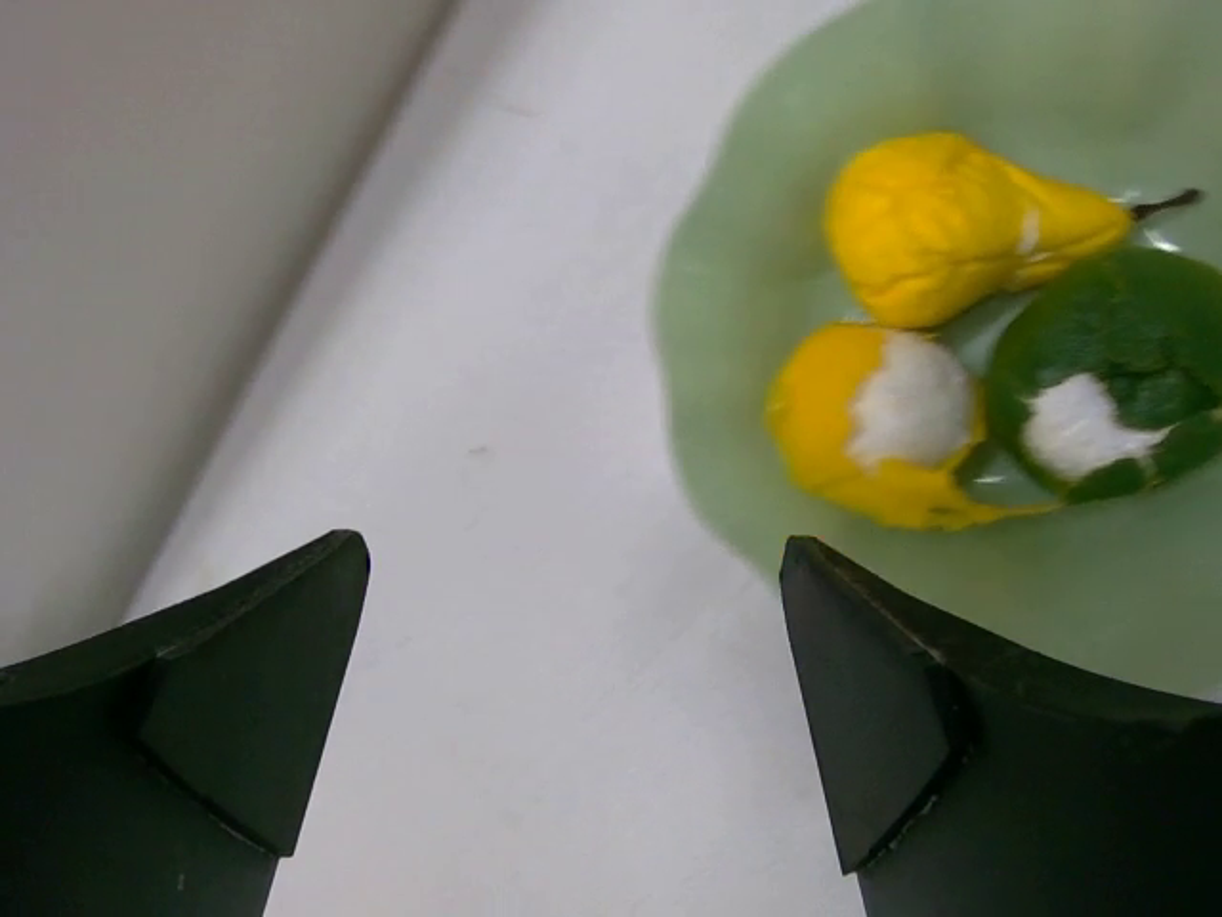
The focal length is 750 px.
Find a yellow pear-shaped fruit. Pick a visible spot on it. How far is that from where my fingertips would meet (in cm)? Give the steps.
Where the fingertips would meet: at (569, 550), depth ~ 14.9 cm
Yellow pear-shaped fruit: at (875, 415), depth ~ 22.1 cm
Ahead = object depth - fingertip depth = 22.1 - 14.9 = 7.2 cm
Right of the fingertips ~ 8.8 cm
Down from the fingertips ~ -3.2 cm
Distance = sqrt(ahead**2 + right**2 + down**2) = sqrt(7.2**2 + 8.8**2 + (-3.2)**2) = 11.8 cm
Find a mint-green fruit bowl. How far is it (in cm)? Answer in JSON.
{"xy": [1096, 94], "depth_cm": 22.0}
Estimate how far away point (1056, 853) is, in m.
0.061
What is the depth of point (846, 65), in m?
0.226
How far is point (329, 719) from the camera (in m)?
0.133
